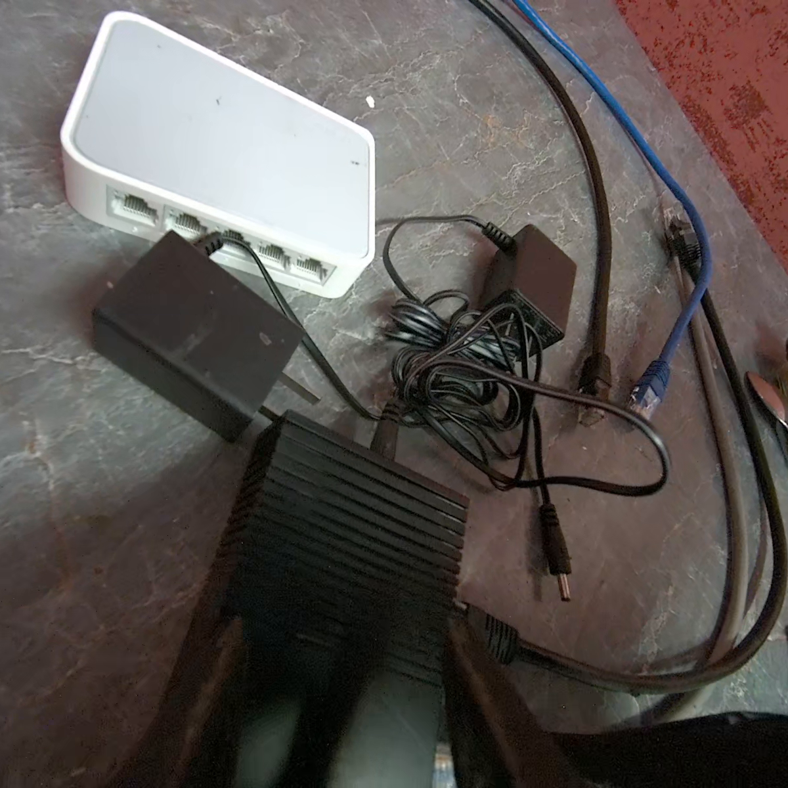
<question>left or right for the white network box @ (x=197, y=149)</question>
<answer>Left.</answer>
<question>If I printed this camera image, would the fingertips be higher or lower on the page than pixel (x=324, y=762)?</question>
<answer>Higher.</answer>
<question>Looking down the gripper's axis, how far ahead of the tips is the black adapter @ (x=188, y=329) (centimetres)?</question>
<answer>About 5.5 cm.</answer>
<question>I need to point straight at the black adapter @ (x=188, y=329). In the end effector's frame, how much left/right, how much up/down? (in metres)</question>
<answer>0.041 m to the left; 0.047 m up.</answer>
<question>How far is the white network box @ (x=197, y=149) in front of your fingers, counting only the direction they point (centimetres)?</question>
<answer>About 10.3 cm.</answer>
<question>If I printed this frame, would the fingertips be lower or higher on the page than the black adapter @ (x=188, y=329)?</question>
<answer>Lower.</answer>
